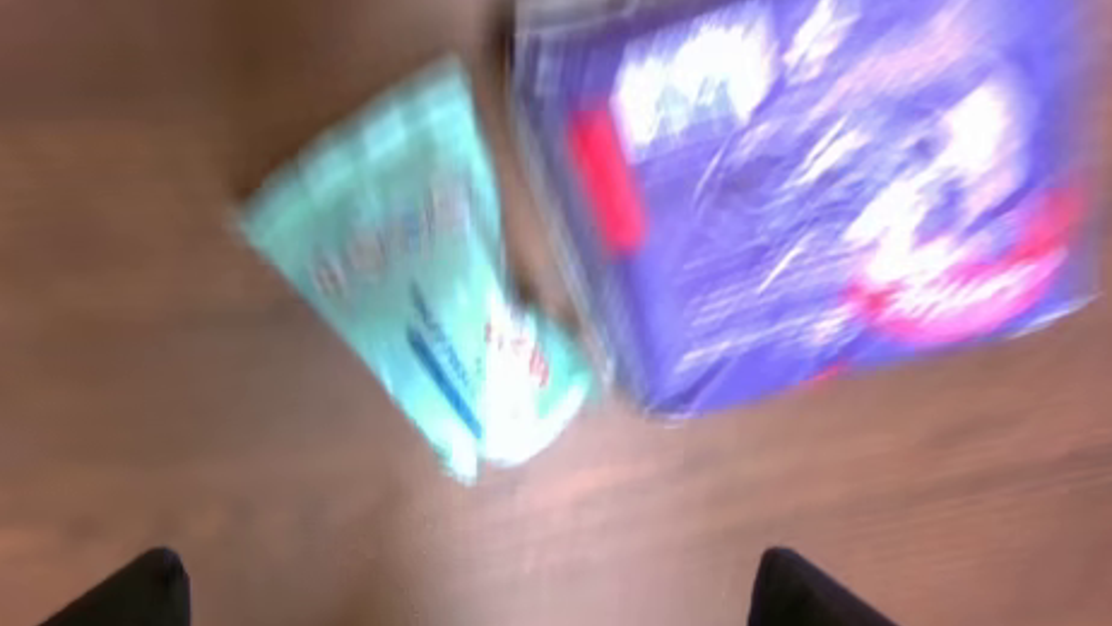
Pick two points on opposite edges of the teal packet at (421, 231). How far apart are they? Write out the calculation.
True span ≈ 13.4 cm
Edge pixels: (335, 131), (576, 410)
Apparent span = √((576 − 335)² + (410 − 131)²) = 369 px
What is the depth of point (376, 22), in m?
0.244
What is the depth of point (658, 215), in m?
0.214
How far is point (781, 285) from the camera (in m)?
0.223
